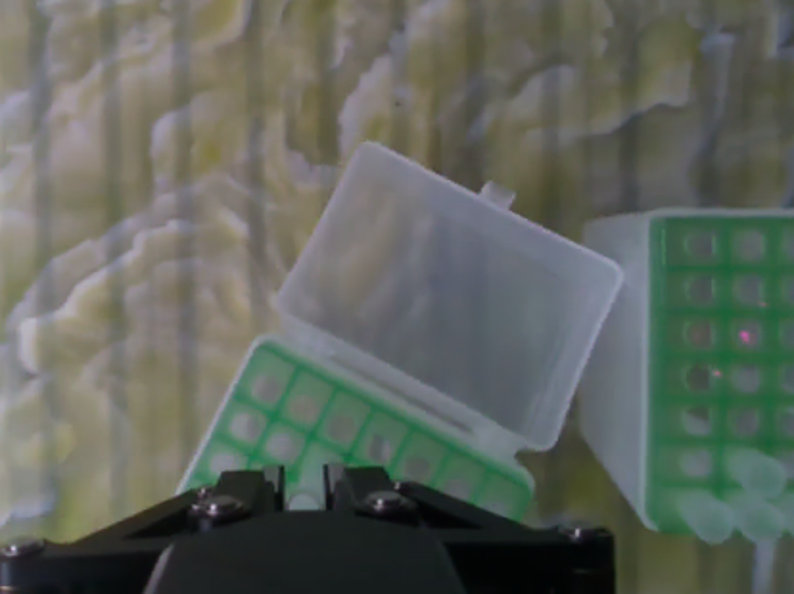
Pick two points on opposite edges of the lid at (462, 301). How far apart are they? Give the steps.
True span ≈ 15.6 cm
Edge pixels: (319, 226), (581, 365)
Apparent span = √((581 − 319)² + (365 − 226)²) = 297 px
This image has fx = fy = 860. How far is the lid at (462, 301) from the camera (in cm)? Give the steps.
Depth = focal length × true span / apparent span = 860 × 15.6 / 297 = 45.2 cm
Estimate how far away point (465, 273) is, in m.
0.47
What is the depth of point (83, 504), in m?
0.49
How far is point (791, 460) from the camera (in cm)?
32.8
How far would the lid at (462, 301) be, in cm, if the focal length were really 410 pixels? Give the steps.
Depth = focal length × true span / apparent span = 410 × 15.6 / 297 = 21.5 cm
